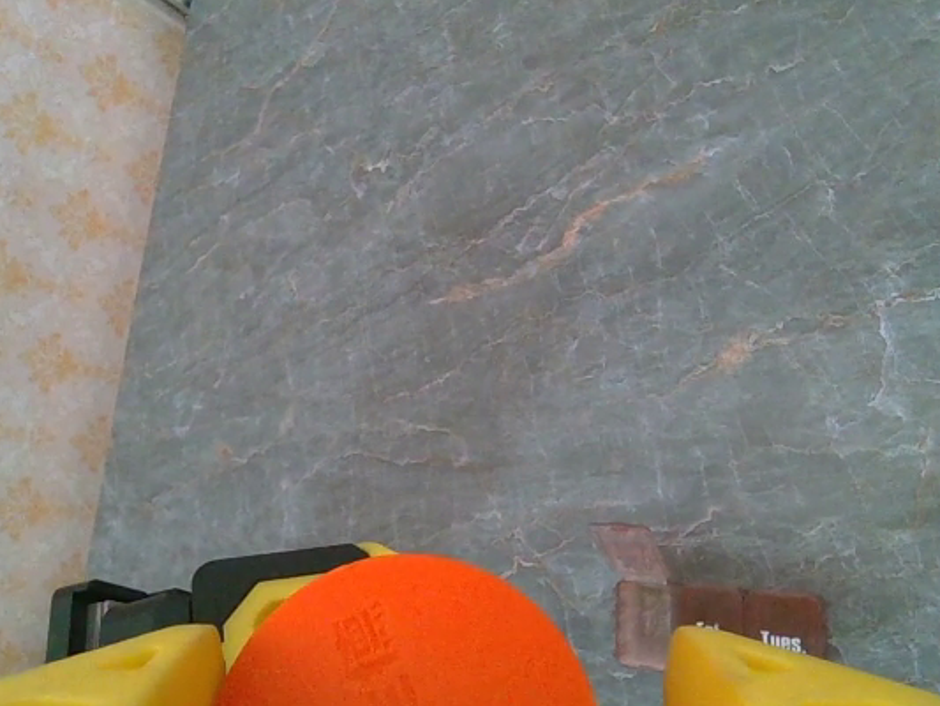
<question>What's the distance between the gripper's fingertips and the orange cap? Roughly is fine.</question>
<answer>2 centimeters.</answer>
